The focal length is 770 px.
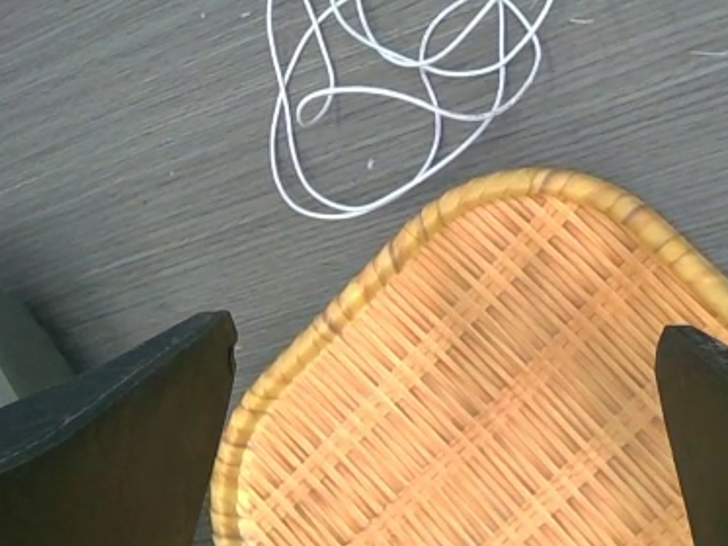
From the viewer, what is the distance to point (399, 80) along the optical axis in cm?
29.7

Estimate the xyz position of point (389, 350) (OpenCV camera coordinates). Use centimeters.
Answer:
(0.9, 2.7, 27.1)

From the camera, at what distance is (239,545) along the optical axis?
28.3cm

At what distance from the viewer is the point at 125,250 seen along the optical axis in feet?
1.126

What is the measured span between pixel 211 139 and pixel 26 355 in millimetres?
111

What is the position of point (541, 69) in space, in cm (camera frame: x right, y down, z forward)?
(6.5, -7.5, 27.3)

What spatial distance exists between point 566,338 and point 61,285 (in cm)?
22.8

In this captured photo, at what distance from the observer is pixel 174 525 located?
0.411ft

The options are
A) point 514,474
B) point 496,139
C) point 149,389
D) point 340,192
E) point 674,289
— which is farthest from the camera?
point 340,192

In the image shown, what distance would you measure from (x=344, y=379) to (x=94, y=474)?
7.09 inches

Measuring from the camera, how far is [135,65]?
351mm

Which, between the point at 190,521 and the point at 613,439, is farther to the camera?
the point at 613,439

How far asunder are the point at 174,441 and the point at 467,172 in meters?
0.182

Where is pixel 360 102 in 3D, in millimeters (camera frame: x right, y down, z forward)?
(-1, -68, 303)

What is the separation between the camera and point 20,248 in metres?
0.368

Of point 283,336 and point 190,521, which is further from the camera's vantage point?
point 283,336

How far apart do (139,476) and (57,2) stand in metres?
0.324

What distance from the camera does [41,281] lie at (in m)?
0.361

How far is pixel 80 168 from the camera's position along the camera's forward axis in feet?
1.174

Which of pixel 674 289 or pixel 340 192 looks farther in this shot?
pixel 340 192

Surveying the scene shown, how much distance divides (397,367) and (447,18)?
0.134 m

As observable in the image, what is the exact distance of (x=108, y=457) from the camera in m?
0.102

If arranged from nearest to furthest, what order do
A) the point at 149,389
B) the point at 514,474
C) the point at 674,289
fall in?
the point at 149,389 < the point at 674,289 < the point at 514,474
